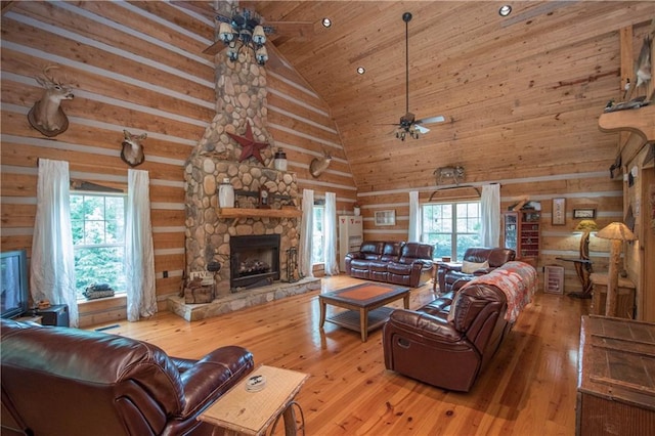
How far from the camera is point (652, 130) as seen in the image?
197 centimetres

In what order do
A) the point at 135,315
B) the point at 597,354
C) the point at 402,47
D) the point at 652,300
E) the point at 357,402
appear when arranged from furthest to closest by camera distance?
the point at 402,47 → the point at 135,315 → the point at 652,300 → the point at 357,402 → the point at 597,354

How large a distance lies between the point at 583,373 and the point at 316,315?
12.3 feet

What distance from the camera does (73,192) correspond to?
4.11m

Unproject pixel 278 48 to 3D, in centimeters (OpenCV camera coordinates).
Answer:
(-102, -357, 622)

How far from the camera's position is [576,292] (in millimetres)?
5801

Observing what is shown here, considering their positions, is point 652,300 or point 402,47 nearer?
point 652,300

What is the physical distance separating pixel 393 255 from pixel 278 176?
3.57 m

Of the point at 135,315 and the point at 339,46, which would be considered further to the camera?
the point at 339,46

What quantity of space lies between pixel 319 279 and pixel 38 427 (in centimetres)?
548

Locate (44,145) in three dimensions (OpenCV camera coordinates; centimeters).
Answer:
(-366, -93, 382)

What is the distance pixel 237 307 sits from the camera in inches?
196

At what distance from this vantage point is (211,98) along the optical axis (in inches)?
215

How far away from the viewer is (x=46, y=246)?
3.74 meters

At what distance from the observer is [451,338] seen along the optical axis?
8.25ft

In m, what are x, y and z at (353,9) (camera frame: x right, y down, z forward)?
(0.43, -3.42, 4.85)

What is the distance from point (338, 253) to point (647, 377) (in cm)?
728

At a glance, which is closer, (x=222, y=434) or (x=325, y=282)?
(x=222, y=434)

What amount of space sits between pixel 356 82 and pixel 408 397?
5892 mm

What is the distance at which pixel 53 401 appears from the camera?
1.12m

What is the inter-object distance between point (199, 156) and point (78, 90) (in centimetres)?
172

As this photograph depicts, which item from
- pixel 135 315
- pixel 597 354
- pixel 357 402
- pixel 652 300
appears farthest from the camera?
pixel 135 315

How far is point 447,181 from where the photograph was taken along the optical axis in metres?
7.39
